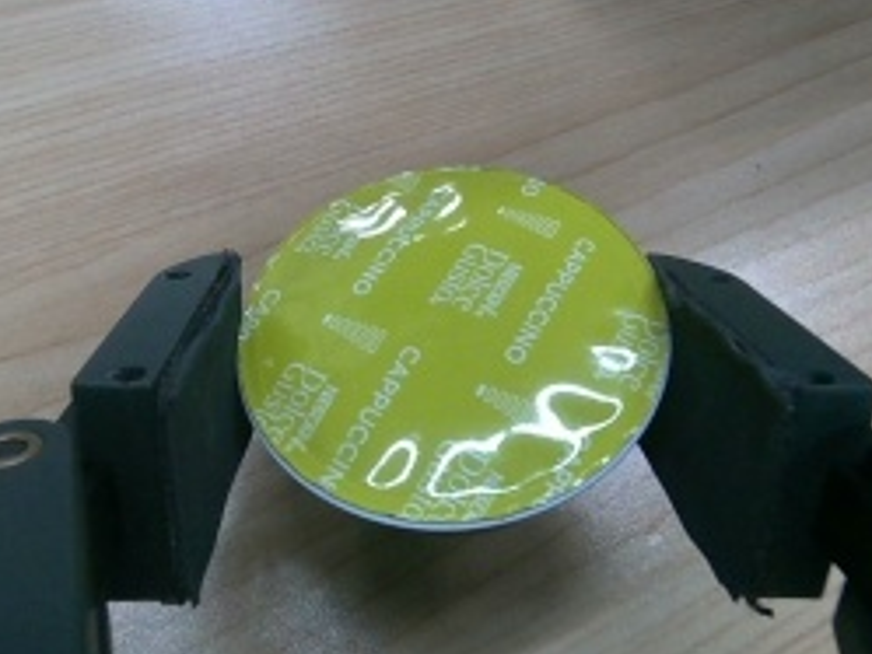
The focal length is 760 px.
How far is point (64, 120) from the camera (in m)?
0.157
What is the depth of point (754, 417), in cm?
7.6
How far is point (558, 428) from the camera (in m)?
0.082
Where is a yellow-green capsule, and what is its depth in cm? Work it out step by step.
Position in the image: (457, 340)
Edges: (239, 349), (667, 349)
Size in the image = 667 - 239 = 428 px
Actual size ≈ 5.0 cm
Depth = focal length * actual size / size in the image = 760 * 5.0 / 428 = 8.9 cm
